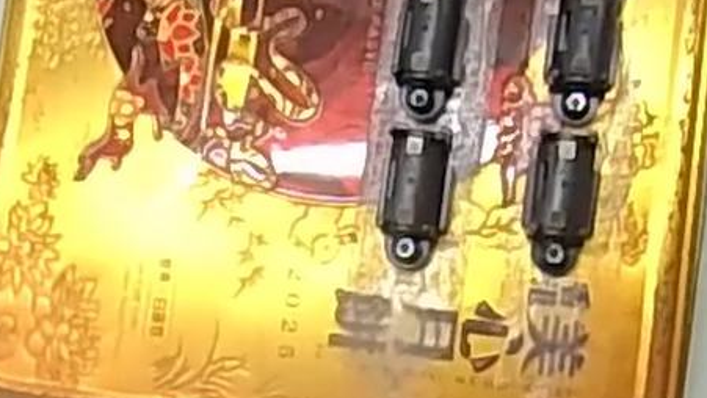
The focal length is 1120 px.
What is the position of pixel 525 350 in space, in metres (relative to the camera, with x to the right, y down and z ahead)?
(0.044, 0.038, 0.281)

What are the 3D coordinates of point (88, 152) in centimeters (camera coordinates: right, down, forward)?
(-7.2, -1.2, 31.1)

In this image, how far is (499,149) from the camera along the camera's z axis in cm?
29.0

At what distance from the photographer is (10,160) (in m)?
0.316

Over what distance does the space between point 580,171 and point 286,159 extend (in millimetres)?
78

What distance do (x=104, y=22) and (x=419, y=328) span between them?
12.2 centimetres

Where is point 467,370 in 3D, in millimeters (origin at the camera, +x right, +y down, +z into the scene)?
(29, 44, 282)

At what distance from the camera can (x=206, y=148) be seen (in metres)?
0.305

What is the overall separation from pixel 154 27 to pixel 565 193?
0.121 metres

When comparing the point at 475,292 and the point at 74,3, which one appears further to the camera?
the point at 74,3

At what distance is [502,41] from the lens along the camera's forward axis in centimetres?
29.4

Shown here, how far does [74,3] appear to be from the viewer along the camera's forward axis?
32.0cm

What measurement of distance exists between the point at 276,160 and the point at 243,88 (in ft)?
0.071

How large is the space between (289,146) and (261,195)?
15 mm

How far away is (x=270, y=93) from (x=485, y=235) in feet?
0.228

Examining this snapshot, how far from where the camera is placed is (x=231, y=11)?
30.9cm

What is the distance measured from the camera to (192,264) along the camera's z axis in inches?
11.88

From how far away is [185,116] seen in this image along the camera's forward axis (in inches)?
12.11

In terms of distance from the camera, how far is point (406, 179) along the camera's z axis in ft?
0.922

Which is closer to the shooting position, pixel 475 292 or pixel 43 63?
pixel 475 292
